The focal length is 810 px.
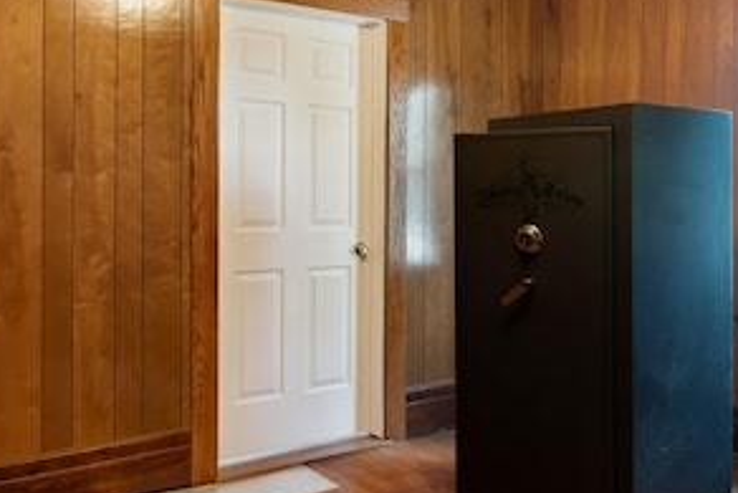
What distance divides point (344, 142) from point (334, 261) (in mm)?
582

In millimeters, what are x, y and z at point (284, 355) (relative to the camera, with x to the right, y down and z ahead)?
(-377, 508, 3914)

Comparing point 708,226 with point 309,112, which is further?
point 309,112

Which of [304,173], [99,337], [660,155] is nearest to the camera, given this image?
[660,155]

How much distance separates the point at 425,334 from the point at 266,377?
2.70 ft

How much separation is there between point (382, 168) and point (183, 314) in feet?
3.85

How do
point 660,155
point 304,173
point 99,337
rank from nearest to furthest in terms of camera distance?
point 660,155, point 99,337, point 304,173

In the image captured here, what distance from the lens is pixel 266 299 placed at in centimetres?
385

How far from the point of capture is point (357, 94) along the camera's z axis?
4.04 metres

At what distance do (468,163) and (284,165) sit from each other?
4.10 feet

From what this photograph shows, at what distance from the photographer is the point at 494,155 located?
2789 mm

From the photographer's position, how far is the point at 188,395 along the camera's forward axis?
3.52 metres

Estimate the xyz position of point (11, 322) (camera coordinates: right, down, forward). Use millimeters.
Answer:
(-1265, 272, 3167)

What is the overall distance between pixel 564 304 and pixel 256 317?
5.43 feet

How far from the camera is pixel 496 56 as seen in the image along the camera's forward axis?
14.2 ft

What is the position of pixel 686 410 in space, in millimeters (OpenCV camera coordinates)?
(1083, 561, 2649)

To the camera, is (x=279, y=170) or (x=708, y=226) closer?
(x=708, y=226)

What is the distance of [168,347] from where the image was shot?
3.47 metres

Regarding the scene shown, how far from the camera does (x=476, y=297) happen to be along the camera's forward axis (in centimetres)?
287

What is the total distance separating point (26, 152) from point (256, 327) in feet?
3.97

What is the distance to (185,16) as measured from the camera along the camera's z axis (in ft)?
11.3

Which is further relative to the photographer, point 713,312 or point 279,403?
point 279,403

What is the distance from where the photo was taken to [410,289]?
4090 millimetres
